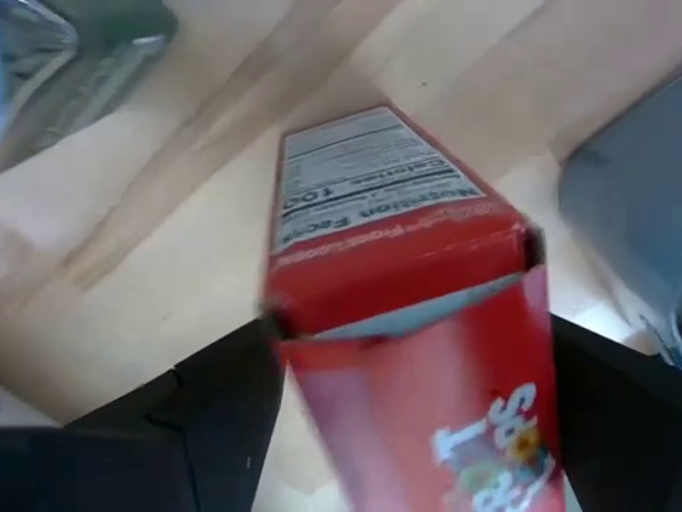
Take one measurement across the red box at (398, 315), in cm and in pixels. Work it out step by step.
Actual size ≈ 4.0 cm
Edge pixels: (269, 326), (547, 303)
Apparent size = √((547 − 269)² + (326 − 303)²) = 279 px
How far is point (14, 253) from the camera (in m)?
0.175
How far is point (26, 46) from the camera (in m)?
0.070
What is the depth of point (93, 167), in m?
0.165
